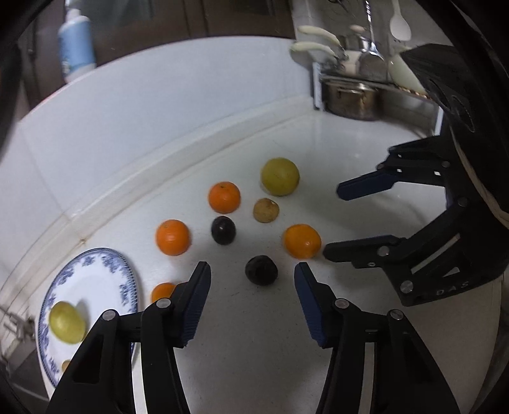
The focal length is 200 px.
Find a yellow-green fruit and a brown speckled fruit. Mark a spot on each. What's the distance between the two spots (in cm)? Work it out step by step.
Yellow-green fruit: at (280, 175), depth ≈ 23.0 cm
Brown speckled fruit: at (266, 210), depth ≈ 21.2 cm
Offset across the image ≈ 4.6 cm
Depth offset = 23.0 - 21.2 = 1.8 cm
Distance = √(offset across the image² + depth offset²) = √(4.6² + 1.8²) = 4.9 cm
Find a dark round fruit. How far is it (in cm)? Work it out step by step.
Pixel: (260, 269)
Opposite edges: (250, 259), (272, 282)
Size in the image = √((272 - 250)² + (282 - 259)²) = 32 px
Actual size ≈ 2.7 cm
Depth = focal length × actual size / size in the image = 200 × 2.7 / 32 = 16.9 cm
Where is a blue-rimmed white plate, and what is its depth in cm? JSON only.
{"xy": [96, 282], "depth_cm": 18.3}
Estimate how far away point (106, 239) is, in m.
0.248
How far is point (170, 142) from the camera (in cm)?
32.5
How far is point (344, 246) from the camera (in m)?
0.114
